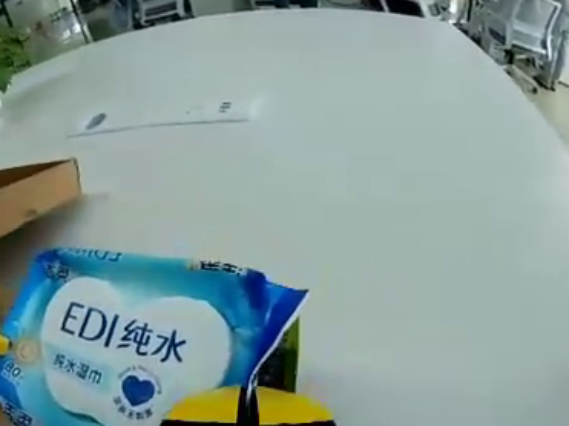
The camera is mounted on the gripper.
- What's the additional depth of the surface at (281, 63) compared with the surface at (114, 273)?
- 13.1 inches.
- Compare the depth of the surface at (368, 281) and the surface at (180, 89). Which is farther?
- The surface at (180, 89).
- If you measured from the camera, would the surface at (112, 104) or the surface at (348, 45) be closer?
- The surface at (112, 104).
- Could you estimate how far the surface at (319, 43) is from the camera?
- 21.4 inches.
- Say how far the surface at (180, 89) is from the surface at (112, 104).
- 4.8 inches.
